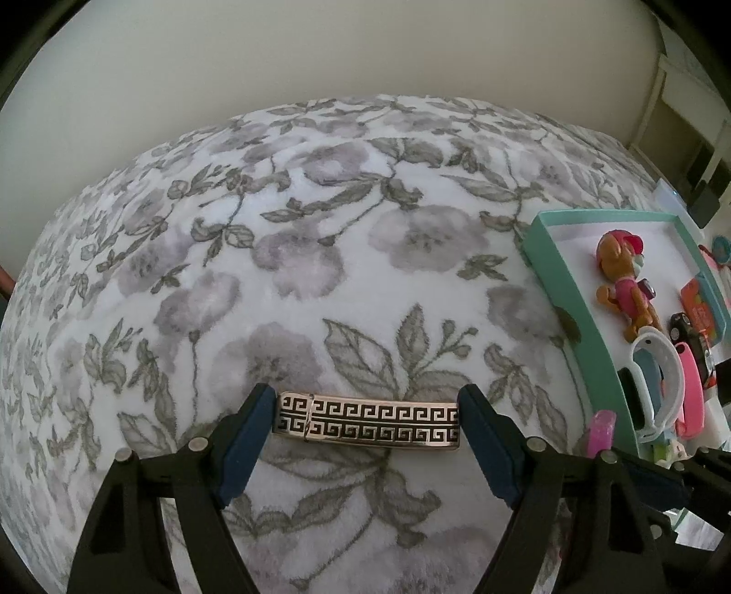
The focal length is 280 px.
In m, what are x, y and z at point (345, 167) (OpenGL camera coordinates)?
(-0.016, 0.117, -0.201)

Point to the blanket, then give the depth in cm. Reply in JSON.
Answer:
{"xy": [320, 256], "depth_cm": 16.7}

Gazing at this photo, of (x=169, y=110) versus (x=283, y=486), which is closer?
(x=283, y=486)

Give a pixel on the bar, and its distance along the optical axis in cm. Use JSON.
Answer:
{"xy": [369, 421], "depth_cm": 10.9}

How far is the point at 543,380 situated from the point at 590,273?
0.095 metres

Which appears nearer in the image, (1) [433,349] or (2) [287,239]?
(1) [433,349]

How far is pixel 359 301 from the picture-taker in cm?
15.2

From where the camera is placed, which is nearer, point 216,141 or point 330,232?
point 330,232

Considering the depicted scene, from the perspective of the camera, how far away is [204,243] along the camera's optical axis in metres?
0.180

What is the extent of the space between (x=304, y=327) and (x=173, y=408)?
9.2 centimetres

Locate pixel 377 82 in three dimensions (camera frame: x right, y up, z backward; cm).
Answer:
(1.8, 33.5, -30.3)

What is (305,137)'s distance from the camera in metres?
0.244

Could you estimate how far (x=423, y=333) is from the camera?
0.142 meters

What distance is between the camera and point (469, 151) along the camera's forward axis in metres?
0.203

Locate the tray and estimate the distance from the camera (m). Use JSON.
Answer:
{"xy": [571, 293], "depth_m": 0.121}

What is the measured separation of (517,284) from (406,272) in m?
0.070

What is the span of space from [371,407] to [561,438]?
0.342 ft

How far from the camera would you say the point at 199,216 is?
0.582ft

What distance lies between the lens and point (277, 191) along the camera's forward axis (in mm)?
195

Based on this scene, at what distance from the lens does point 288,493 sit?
10.7 centimetres
